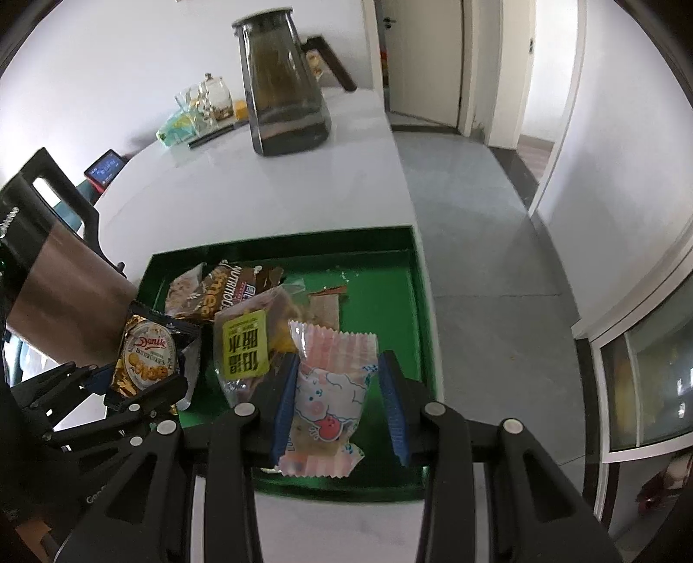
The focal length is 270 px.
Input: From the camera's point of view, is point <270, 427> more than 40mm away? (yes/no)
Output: Yes
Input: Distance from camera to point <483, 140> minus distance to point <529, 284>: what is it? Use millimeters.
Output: 685
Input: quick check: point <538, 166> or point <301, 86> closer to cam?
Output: point <301, 86>
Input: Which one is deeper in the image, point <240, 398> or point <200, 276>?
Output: point <200, 276>
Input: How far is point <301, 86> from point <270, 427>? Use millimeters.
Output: 422
